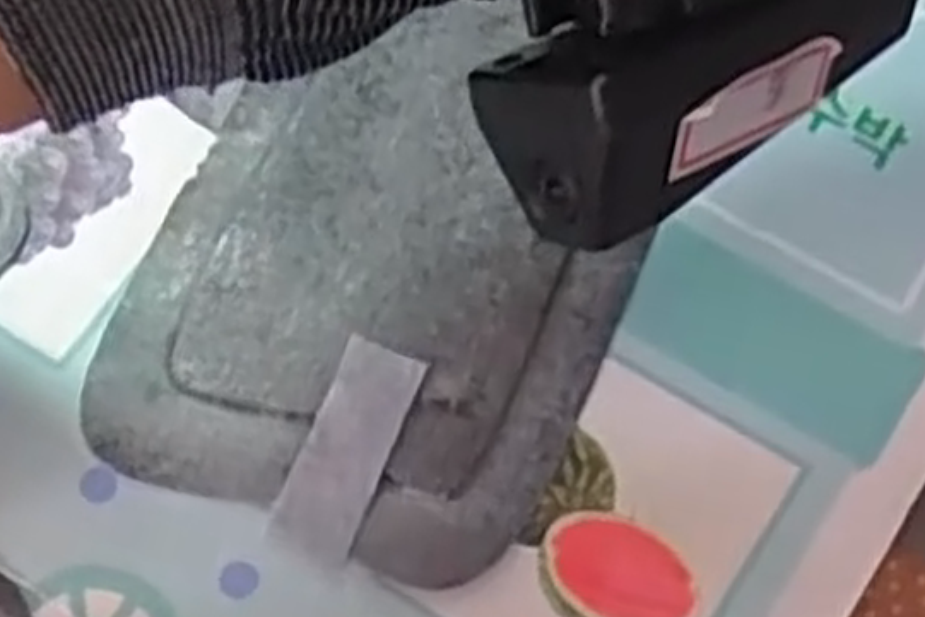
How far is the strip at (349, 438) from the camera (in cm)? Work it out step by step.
Edges: (387, 347), (301, 555)
True span ≈ 4.6 cm
Span in pixels = √((387 - 301)² + (555 - 347)²) = 225 px
Focal length ≈ 1350 px
Depth = focal length · true span / span in pixels = 1350 · 4.6 / 225 = 27.6 cm
